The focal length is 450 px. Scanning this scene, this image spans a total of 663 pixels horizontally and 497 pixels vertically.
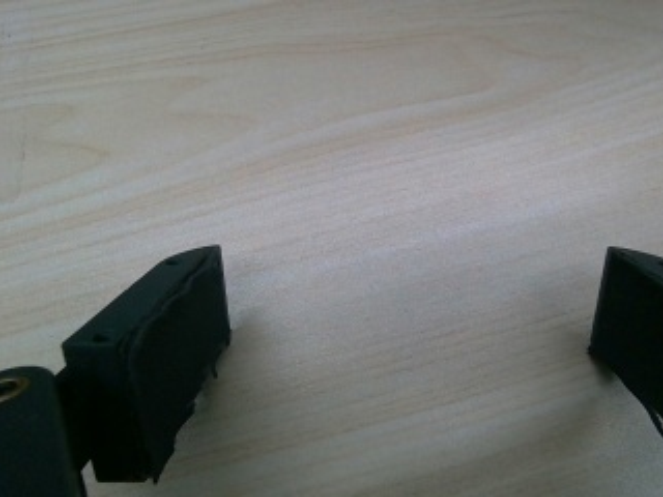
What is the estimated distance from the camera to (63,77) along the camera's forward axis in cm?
14.7

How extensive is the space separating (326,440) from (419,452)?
1.9 centimetres

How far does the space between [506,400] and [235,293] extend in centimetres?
6.6

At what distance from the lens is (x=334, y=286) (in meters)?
0.107

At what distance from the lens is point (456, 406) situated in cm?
9.2

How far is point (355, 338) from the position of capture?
10.1 cm

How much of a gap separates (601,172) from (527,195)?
0.023 m

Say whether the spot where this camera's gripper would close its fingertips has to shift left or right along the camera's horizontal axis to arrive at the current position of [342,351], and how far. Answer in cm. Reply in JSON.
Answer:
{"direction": "left", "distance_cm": 1.7}

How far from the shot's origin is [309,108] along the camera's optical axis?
0.134m

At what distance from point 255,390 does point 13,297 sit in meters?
0.064

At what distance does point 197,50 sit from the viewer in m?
0.150

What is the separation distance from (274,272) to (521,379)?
0.201 ft

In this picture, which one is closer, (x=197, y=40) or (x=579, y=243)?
(x=579, y=243)

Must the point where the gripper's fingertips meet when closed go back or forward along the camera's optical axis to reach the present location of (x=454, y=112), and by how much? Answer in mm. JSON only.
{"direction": "forward", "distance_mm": 18}

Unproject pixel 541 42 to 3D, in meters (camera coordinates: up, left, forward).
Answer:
(0.068, -0.069, 0.141)

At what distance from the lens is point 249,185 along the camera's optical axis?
0.401ft

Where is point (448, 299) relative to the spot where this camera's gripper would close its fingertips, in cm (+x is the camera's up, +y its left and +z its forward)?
(-0.5, -0.7, -0.8)

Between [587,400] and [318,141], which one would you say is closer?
[587,400]

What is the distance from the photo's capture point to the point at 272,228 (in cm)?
11.5

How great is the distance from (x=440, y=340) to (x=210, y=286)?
0.051m

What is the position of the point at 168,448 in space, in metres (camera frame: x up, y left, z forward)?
(-0.030, 0.024, 0.070)

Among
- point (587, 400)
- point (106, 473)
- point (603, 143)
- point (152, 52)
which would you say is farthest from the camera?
point (152, 52)

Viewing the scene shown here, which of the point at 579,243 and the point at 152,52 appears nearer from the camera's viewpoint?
the point at 579,243

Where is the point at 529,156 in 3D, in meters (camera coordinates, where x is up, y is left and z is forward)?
(0.026, -0.055, 0.120)

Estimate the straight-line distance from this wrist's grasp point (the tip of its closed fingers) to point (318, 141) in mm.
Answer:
47

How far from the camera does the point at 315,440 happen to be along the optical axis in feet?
0.301

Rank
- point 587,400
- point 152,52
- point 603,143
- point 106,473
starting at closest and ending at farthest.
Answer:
point 106,473 → point 587,400 → point 603,143 → point 152,52
